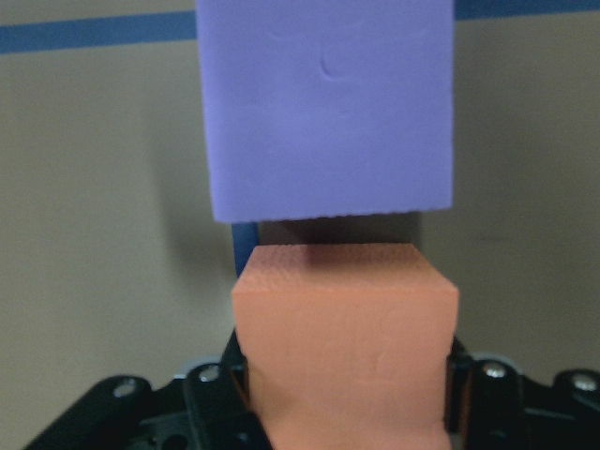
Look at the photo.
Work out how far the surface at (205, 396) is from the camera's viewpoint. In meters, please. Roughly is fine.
0.10 m.
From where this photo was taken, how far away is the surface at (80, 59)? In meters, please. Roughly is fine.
0.17 m.
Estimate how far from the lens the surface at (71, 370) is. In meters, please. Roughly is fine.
0.18 m.
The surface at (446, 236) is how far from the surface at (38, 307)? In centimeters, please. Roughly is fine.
17 cm.
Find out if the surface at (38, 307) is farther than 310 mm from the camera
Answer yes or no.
No.
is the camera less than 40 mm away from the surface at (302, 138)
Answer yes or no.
No.
